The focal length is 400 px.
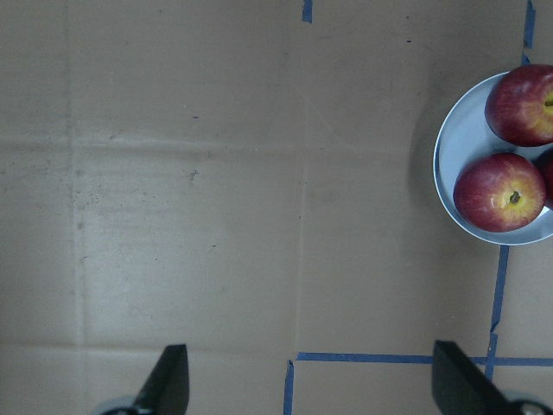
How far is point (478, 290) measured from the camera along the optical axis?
0.459 m

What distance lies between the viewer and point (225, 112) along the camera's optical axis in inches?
16.80

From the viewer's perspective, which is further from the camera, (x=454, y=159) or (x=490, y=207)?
(x=454, y=159)

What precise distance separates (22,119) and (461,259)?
19.90 inches

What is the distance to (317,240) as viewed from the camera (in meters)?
0.448

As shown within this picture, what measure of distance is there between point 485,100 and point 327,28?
182 millimetres

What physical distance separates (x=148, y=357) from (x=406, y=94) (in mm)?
415

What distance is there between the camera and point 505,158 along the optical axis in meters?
0.383

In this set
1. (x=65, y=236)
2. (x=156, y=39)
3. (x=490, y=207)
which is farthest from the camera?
(x=65, y=236)

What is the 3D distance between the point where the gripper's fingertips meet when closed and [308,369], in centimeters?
33.7

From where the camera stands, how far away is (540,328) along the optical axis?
46.6 cm

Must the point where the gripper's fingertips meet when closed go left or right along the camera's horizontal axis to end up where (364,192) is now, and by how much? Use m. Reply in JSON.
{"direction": "right", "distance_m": 0.080}

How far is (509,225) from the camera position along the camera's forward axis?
38.1cm

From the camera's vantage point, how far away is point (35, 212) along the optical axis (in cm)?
43.8

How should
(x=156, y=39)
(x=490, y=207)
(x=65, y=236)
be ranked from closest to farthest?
(x=490, y=207)
(x=156, y=39)
(x=65, y=236)

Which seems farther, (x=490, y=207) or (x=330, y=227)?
(x=330, y=227)

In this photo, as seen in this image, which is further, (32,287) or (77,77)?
(32,287)

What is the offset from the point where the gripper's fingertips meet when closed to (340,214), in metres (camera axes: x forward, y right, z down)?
(0.285, 0.054, -0.049)

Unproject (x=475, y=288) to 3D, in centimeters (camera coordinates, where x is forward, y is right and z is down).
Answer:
(45.8, 22.3, 9.6)

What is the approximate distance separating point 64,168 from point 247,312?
0.841 feet

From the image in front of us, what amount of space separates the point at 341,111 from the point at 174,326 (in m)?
0.306

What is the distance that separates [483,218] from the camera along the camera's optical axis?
0.390 metres

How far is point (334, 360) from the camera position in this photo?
46.7 centimetres

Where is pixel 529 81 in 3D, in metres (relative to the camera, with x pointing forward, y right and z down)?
(0.363, 0.226, -0.112)

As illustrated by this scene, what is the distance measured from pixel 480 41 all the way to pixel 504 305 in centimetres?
29.6

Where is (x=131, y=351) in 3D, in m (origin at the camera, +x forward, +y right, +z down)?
(0.462, -0.174, 0.170)

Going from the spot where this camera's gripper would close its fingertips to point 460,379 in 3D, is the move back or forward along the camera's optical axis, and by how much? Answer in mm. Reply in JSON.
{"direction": "back", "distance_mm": 37}
